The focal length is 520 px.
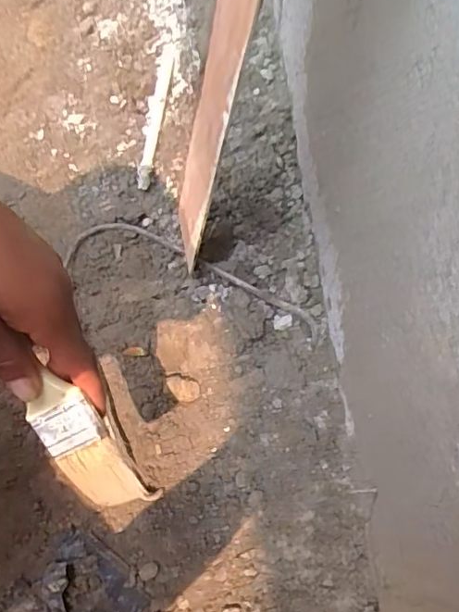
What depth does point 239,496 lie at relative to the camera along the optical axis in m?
0.49

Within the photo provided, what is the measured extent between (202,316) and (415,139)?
0.977 feet

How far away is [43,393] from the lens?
0.32 metres

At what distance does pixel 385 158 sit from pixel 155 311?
29.8 centimetres

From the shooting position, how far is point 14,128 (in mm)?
752

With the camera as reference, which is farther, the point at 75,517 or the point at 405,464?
the point at 75,517

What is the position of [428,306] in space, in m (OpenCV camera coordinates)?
(0.126, 0.004, 0.344)

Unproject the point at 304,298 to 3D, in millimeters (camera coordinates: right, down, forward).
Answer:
(82, -2, 587)

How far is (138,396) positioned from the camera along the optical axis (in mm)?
571

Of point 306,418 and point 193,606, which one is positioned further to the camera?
point 306,418

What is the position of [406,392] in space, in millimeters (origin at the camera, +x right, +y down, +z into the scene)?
(130, 66, 381)

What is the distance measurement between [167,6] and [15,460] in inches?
25.05

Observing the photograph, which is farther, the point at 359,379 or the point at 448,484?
the point at 359,379

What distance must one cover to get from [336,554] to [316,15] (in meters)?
0.52

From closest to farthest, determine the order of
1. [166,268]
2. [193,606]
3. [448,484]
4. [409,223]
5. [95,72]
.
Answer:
[448,484], [409,223], [193,606], [166,268], [95,72]

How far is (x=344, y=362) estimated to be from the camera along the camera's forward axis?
51.8 cm

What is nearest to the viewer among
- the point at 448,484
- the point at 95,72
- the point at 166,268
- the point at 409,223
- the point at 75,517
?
the point at 448,484

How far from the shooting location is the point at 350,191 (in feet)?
1.65

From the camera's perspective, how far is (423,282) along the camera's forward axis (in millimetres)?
347

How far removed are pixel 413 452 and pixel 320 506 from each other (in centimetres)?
14.7

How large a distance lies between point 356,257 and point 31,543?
0.43 m

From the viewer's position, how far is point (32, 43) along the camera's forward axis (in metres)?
0.81

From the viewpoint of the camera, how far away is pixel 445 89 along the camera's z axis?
32.8 cm
